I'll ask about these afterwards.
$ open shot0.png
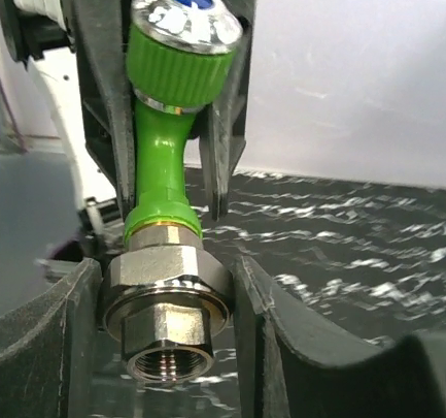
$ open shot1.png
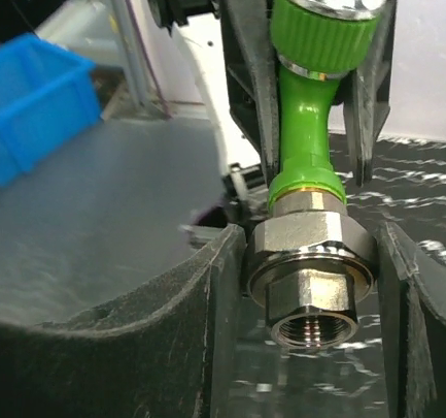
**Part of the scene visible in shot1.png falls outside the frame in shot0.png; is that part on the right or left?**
left

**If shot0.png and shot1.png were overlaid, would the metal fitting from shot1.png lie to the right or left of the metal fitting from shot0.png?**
right

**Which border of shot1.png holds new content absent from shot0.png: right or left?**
left

